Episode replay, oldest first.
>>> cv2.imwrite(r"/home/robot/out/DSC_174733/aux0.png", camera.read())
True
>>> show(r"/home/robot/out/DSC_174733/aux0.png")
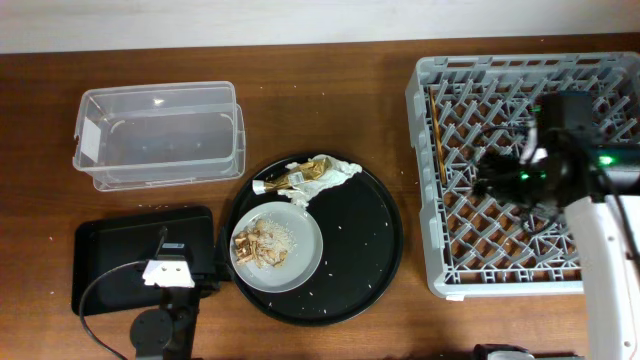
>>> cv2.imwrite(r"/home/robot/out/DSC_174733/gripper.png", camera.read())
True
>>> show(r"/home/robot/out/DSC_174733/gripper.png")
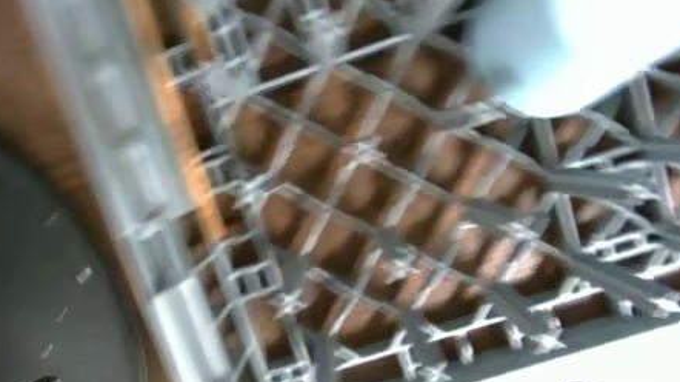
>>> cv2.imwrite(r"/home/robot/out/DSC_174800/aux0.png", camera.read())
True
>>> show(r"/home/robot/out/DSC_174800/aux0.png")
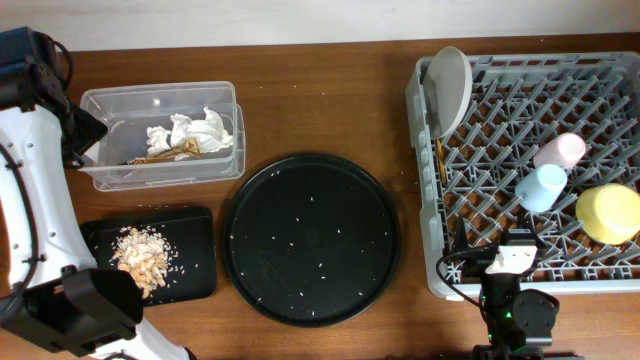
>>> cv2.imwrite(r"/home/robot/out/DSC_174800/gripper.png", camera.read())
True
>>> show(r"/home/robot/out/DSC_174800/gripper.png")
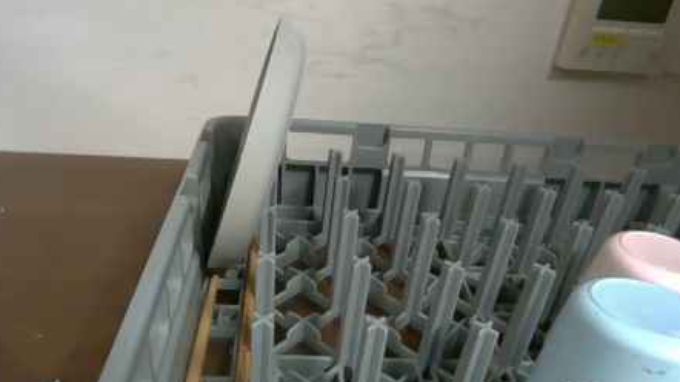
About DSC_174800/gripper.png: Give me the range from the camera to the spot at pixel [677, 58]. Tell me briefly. Looking through the camera, the spot at pixel [677, 58] is about 67.8 centimeters away.
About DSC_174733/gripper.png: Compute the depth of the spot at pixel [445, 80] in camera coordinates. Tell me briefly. The spot at pixel [445, 80] has a depth from the camera of 30.3 centimeters.
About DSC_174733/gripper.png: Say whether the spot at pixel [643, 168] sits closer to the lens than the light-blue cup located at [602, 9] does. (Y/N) N
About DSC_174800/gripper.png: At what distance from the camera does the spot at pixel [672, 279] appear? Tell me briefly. Relative to the camera, the spot at pixel [672, 279] sits at a depth of 27.0 centimeters.
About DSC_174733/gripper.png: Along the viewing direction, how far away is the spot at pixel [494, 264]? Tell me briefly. The camera is separated from the spot at pixel [494, 264] by 31.3 centimeters.
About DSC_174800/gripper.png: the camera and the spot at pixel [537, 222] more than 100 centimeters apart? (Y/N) N
